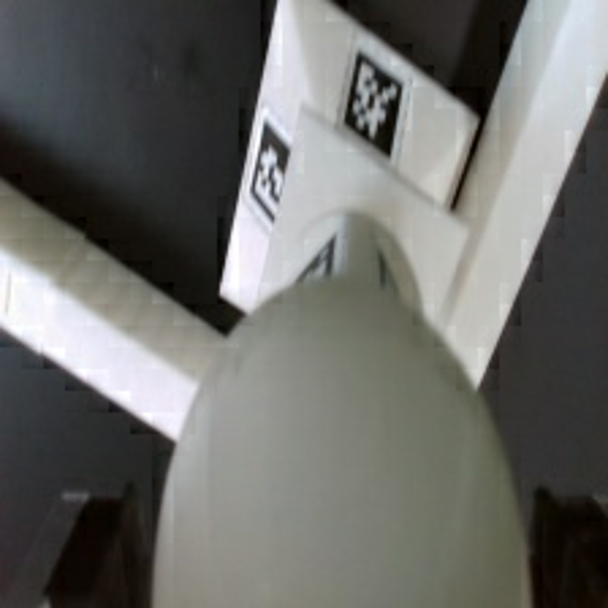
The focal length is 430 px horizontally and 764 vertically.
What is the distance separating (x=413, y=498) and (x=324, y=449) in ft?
0.043

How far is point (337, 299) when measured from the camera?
0.243 ft

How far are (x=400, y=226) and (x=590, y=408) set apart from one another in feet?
0.493

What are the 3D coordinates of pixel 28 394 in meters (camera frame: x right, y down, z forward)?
(-0.144, 0.028, 0.221)

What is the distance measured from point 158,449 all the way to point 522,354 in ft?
0.617

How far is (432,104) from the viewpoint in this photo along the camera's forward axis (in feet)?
0.554

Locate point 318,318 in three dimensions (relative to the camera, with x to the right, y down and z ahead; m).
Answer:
(0.002, 0.002, 0.071)

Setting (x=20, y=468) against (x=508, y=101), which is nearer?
(x=508, y=101)

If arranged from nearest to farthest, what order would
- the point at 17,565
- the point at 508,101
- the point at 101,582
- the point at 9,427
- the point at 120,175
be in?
the point at 101,582, the point at 508,101, the point at 120,175, the point at 9,427, the point at 17,565

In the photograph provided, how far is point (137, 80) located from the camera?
0.184 meters

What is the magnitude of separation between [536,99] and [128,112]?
6.41 inches

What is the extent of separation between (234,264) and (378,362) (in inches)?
5.26

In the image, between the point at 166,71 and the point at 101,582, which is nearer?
the point at 101,582

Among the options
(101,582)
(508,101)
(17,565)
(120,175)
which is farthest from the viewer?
(17,565)

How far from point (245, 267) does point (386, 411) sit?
13.4 cm

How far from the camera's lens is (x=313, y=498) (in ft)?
0.193

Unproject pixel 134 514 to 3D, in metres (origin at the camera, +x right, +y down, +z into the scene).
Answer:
(-0.033, 0.023, 0.081)

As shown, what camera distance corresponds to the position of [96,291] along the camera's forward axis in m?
0.184

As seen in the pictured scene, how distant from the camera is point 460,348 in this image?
178 mm

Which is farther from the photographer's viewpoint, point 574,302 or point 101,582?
point 574,302

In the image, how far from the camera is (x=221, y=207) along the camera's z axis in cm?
19.6

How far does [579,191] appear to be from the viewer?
0.193 metres

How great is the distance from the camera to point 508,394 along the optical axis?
0.218m
